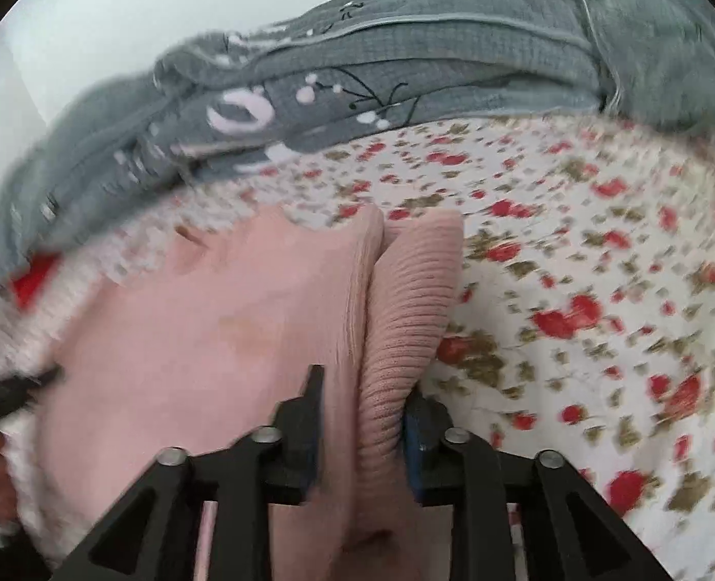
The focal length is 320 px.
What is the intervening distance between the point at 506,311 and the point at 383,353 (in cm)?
7.6

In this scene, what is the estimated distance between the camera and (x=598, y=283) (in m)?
0.135

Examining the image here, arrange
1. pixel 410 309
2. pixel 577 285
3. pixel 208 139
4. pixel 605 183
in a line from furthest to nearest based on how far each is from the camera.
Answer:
1. pixel 208 139
2. pixel 605 183
3. pixel 577 285
4. pixel 410 309

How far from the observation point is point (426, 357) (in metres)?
0.104

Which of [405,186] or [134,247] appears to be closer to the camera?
[405,186]

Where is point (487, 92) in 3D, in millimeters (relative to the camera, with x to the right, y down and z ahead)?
(146, -226, 287)

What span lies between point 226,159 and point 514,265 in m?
0.399

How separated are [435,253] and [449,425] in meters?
0.063

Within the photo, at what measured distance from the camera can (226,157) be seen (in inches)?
15.55

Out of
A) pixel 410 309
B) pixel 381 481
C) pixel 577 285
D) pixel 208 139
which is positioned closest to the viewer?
pixel 381 481

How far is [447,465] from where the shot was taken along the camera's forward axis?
71 millimetres

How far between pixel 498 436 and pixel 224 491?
0.319 ft

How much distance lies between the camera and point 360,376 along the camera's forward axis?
0.105m

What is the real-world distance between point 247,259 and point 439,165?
183 mm

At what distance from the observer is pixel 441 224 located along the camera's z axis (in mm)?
123

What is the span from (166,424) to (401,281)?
148mm

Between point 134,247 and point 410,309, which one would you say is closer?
point 410,309

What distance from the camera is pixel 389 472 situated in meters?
0.088

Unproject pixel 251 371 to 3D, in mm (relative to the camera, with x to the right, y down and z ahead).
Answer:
(-54, 41, 151)

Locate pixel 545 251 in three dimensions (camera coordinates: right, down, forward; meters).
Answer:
(0.111, -0.023, 0.162)

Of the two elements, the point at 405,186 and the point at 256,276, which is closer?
the point at 256,276

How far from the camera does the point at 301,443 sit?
7.4cm

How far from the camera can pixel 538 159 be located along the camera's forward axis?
22.9 centimetres
